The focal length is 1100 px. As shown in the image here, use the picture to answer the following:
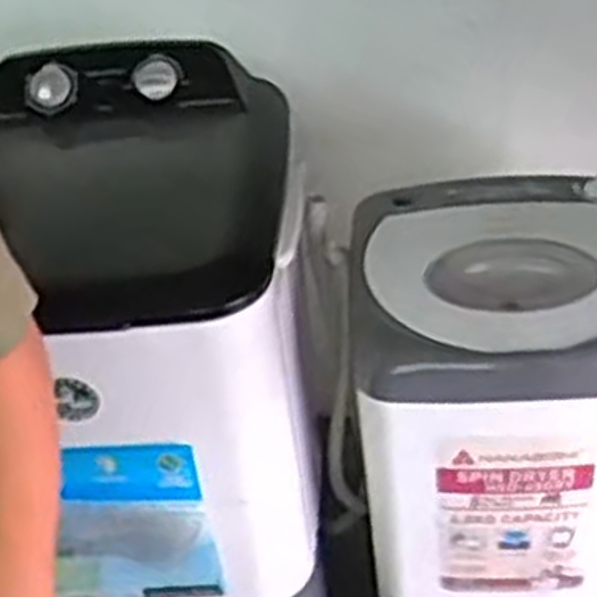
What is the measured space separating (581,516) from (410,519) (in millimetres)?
225

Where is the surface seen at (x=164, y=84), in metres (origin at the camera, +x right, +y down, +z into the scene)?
(-0.182, -0.289, 1.503)

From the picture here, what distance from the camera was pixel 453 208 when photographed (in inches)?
58.69

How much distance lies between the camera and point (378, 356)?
1331mm

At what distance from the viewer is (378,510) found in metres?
1.474

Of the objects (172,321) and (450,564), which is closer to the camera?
(172,321)

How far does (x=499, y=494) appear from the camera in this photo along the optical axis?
4.576 feet

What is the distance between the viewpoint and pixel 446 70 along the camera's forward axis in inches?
72.00

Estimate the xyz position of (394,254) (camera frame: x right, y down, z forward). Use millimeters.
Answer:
(125, -56, 1420)

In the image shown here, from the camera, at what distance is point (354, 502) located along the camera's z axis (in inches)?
72.73

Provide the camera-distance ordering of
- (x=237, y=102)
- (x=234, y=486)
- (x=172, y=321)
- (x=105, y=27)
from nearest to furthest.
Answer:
1. (x=172, y=321)
2. (x=234, y=486)
3. (x=237, y=102)
4. (x=105, y=27)

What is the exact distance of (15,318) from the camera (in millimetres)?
809

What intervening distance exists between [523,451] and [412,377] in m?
0.174

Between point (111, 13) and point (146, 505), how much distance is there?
34.50 inches

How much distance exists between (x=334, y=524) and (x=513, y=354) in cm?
61.3

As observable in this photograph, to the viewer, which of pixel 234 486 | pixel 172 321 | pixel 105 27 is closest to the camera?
pixel 172 321

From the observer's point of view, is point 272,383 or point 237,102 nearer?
point 272,383

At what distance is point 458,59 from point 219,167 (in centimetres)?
52.1

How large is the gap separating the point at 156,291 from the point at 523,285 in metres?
0.483

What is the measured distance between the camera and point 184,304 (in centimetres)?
123.6

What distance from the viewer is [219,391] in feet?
4.228

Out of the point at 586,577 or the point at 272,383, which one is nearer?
the point at 272,383

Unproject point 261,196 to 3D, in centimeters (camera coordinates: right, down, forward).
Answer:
(-5.1, -14.0, 151.3)
